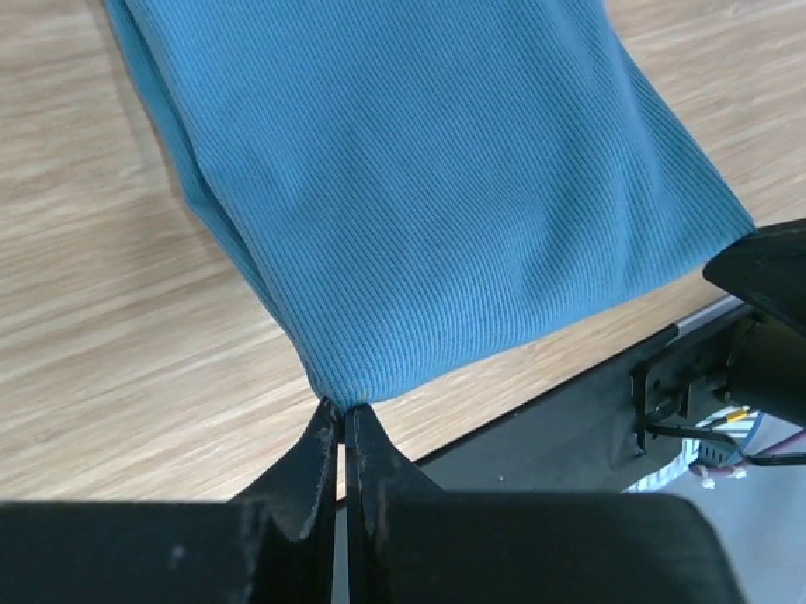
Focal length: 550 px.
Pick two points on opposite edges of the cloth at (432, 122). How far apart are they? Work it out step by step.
Real span ≈ 14.9 cm
Edges: (202, 219), (619, 45)
Span in pixels = √((619 − 202)² + (219 − 45)²) = 452 px
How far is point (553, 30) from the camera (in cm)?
17.6
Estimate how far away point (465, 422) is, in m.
0.296
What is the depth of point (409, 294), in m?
0.138
